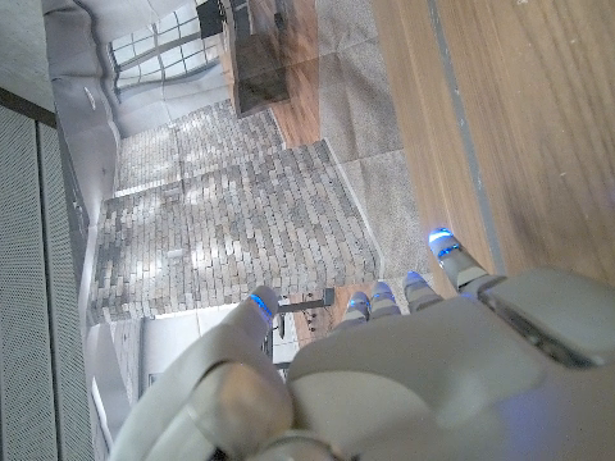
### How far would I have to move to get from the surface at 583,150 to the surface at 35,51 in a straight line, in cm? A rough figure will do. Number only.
172

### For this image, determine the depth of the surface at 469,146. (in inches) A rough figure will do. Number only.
9

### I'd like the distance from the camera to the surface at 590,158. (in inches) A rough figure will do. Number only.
5

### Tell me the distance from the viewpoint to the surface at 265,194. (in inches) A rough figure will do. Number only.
24

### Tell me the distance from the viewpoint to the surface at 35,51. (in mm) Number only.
1168

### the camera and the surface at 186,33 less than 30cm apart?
no

